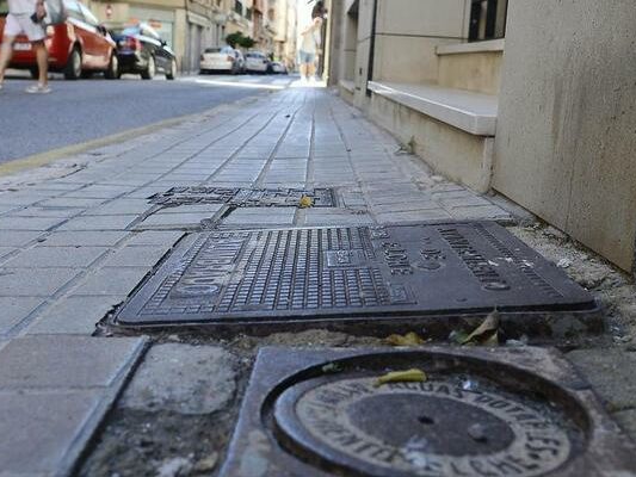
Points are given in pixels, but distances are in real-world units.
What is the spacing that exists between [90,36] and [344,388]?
54.6 ft

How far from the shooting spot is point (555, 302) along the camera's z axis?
2107 millimetres

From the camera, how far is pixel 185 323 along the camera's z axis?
2027mm

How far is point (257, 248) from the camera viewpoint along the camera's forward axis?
113 inches

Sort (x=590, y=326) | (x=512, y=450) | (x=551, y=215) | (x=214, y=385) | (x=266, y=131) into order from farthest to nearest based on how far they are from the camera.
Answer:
(x=266, y=131) > (x=551, y=215) > (x=590, y=326) > (x=214, y=385) > (x=512, y=450)

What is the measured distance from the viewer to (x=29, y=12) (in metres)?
10.9

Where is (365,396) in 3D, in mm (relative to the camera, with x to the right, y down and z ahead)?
(105, 346, 1627)

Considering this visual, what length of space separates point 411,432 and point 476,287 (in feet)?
2.89

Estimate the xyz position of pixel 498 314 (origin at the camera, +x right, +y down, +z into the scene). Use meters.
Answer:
(0.50, 0.21, 2.04)

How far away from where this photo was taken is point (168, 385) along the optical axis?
1.71 metres

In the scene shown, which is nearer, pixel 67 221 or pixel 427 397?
pixel 427 397

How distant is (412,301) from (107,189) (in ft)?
8.49

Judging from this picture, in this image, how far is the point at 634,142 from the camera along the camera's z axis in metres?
2.31

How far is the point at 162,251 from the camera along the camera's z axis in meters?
2.85

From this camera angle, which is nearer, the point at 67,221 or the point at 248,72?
the point at 67,221

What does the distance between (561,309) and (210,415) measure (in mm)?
1060

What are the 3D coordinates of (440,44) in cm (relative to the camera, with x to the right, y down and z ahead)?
(151, -238, 912)

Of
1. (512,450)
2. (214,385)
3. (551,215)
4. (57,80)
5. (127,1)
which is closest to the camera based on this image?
(512,450)

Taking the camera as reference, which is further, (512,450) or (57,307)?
(57,307)

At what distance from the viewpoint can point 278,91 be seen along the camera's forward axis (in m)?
19.1

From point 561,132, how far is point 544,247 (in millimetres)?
484

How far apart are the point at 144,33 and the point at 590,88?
21812 mm

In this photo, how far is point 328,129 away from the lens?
325 inches
